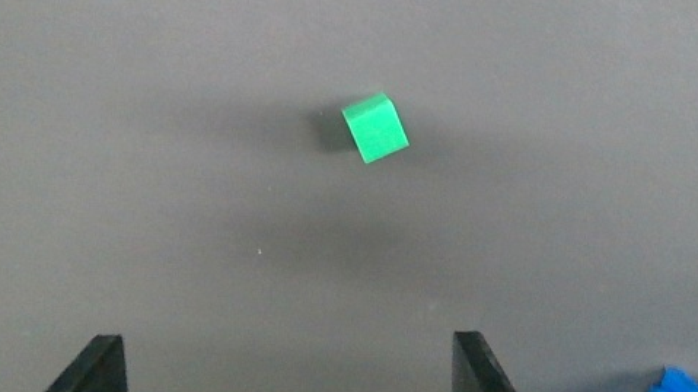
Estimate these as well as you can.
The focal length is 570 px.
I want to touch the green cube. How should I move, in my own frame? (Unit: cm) right: 4.3 cm / up: 6.9 cm / forward: 24.8 cm
